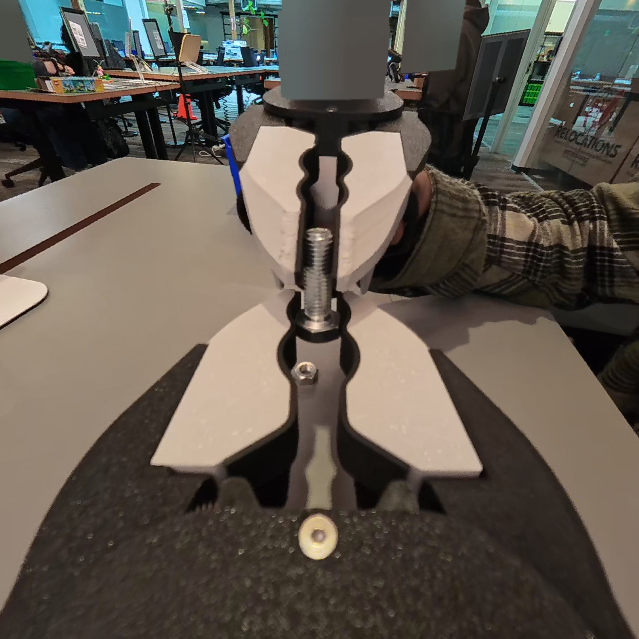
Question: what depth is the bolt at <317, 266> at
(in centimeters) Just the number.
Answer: 10.4

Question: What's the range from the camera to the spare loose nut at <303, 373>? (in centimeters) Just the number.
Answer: 24.8

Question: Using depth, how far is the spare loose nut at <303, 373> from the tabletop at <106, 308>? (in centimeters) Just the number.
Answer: 20.7

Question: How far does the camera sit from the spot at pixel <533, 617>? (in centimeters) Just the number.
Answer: 4.2

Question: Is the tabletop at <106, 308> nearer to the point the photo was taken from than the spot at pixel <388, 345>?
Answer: No

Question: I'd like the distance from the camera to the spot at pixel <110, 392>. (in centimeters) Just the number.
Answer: 23.3

